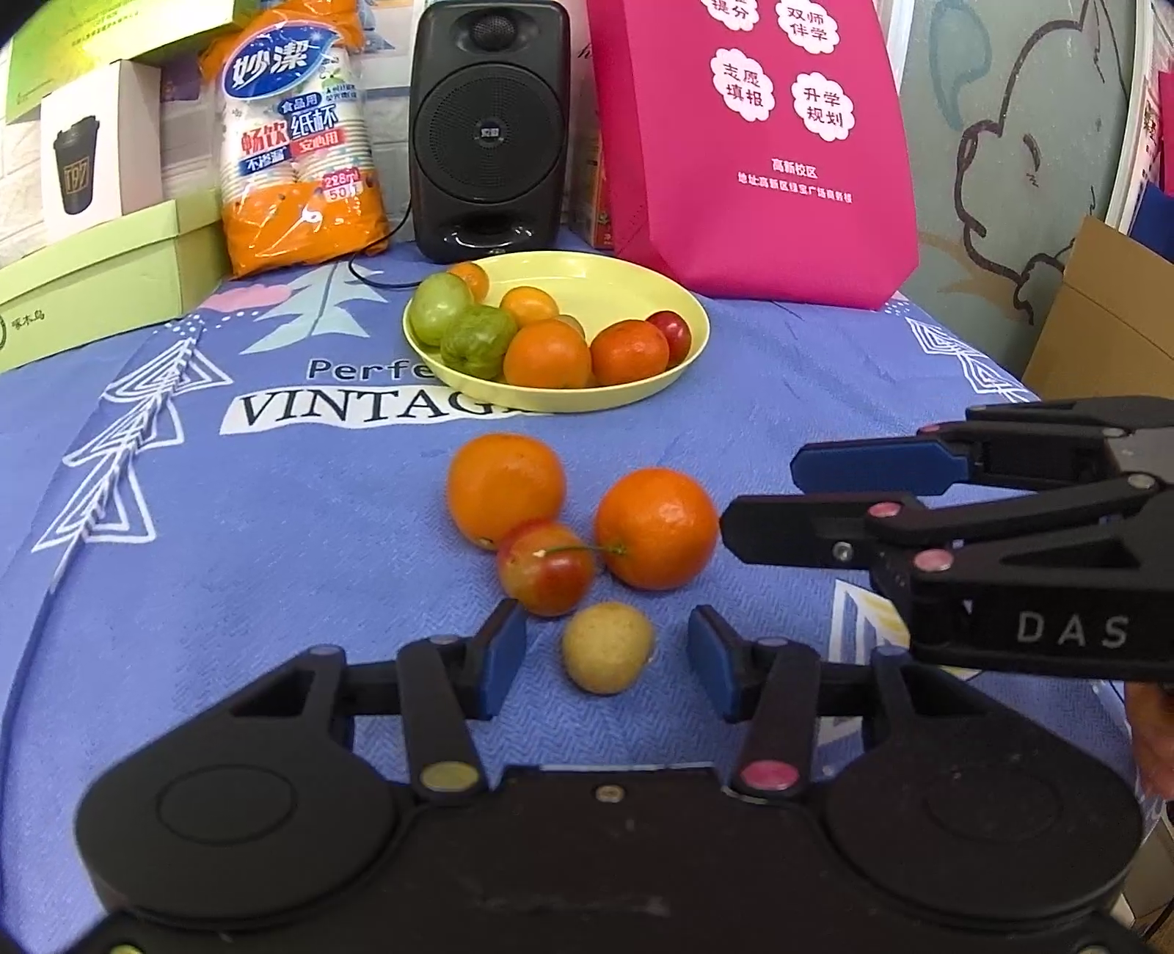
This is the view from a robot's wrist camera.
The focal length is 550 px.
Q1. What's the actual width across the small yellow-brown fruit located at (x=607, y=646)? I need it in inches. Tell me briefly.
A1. Best guess: 1.0 inches.

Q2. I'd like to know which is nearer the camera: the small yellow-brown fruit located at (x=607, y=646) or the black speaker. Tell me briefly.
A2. The small yellow-brown fruit.

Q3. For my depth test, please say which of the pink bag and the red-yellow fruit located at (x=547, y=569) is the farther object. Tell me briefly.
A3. The pink bag is further away.

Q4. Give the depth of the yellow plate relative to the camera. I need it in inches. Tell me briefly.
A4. 14.7 inches, roughly.

